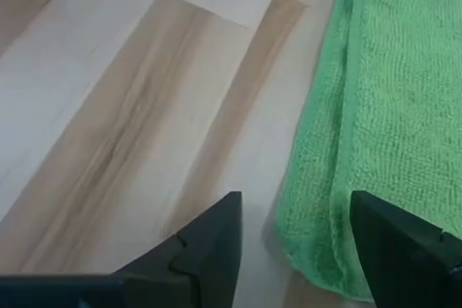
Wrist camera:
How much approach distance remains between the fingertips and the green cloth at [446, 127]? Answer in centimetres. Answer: Something like 3.2 centimetres.
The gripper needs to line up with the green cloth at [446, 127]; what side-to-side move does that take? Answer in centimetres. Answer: Close to 6.2 centimetres to the right.
